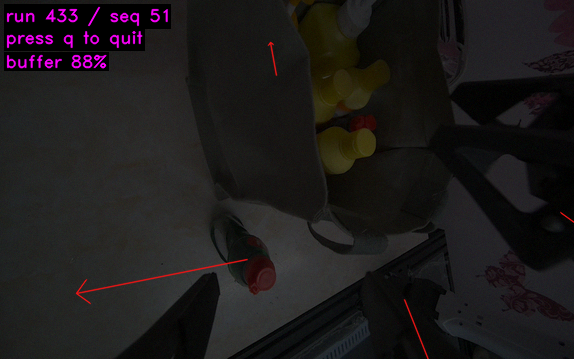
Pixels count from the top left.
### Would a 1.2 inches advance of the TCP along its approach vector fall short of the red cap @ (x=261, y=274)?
yes

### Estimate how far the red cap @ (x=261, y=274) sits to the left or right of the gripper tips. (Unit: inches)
I need to move sideways to line up with the red cap @ (x=261, y=274), and the move is 1.0 inches to the left.

